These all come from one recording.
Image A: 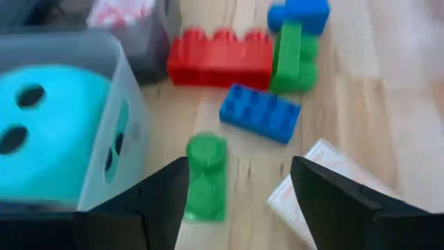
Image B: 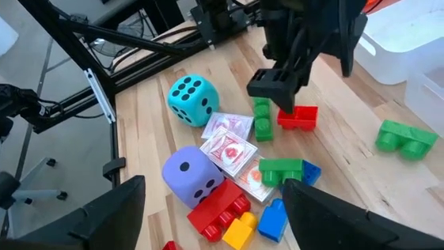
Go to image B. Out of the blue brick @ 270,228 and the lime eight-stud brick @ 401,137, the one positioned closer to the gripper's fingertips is the blue brick.
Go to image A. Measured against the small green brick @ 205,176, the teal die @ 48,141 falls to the left in the image.
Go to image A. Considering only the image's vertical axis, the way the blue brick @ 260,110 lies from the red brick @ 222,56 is down.
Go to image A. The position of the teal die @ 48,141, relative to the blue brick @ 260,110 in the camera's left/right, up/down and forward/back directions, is 125 mm to the left, 22 mm down and 74 mm back.
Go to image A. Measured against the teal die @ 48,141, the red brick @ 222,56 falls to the right in the image.
